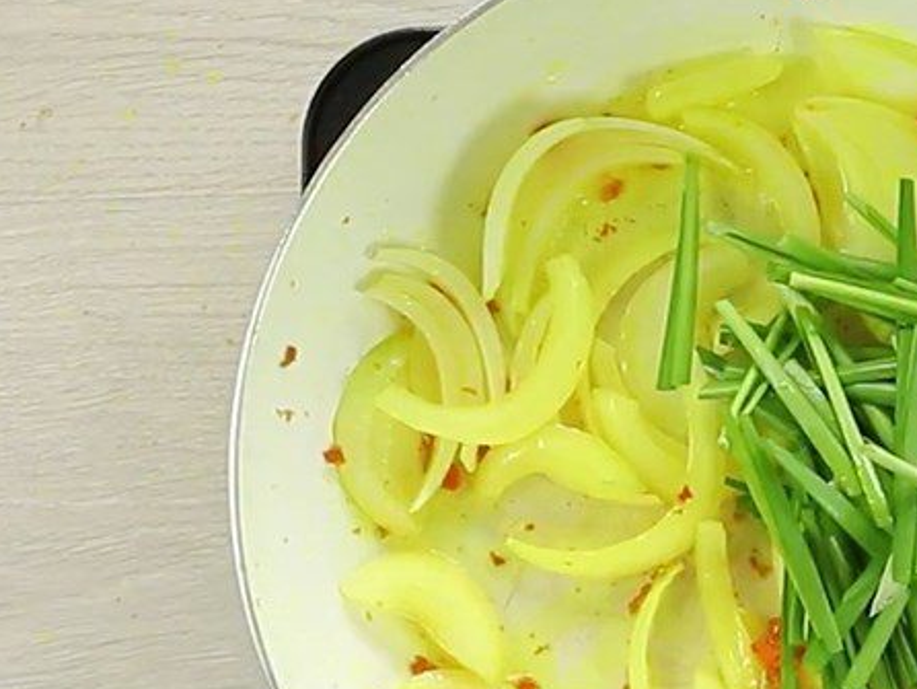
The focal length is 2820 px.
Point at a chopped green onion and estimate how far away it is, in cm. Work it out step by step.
Location: (681, 291)
Endpoints: (671, 387), (693, 159)
Span in pixels = sqrt((693 - 671)^2 + (387 - 159)^2) = 229 px
Physical span: about 5.8 cm
Depth = focal length * physical span / span in pixels = 2820 * 5.8 / 229 = 71.4 cm
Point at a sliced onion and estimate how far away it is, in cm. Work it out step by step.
Location: (537, 155)
Endpoints: (482, 231), (661, 124)
Span in pixels = sqrt((661 - 482)^2 + (231 - 124)^2) = 209 px
Physical span: about 5.3 cm
Depth = focal length * physical span / span in pixels = 2820 * 5.3 / 209 = 71.5 cm
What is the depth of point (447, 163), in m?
0.711
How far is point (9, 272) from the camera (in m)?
0.766
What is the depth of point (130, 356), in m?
0.764
